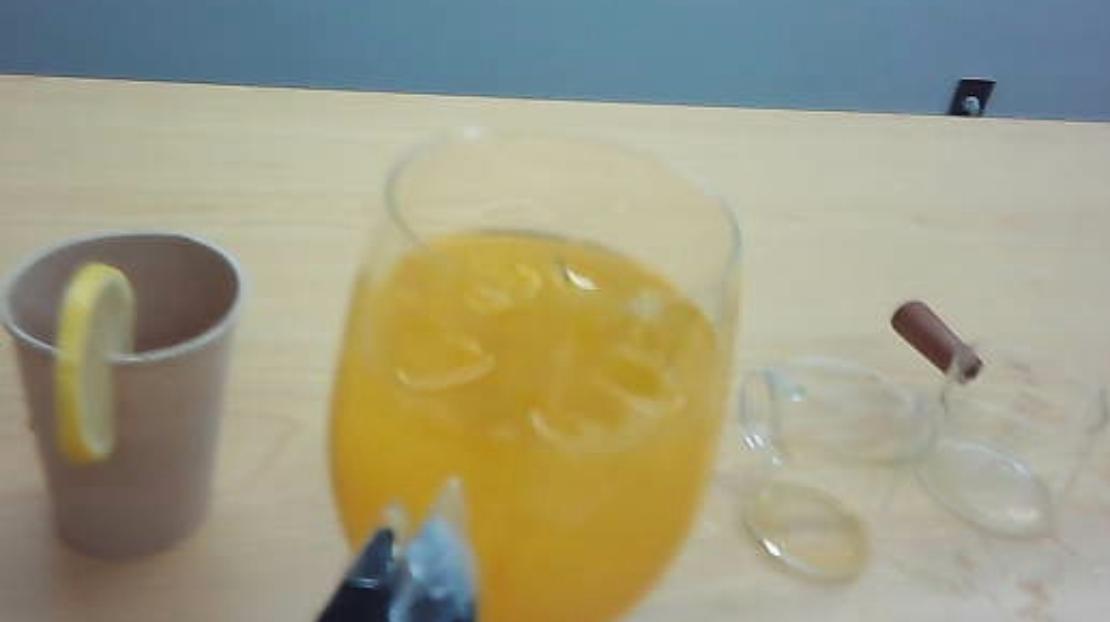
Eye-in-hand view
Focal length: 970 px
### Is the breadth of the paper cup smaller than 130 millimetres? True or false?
true

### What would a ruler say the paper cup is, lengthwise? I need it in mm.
I'd put the paper cup at 108 millimetres.

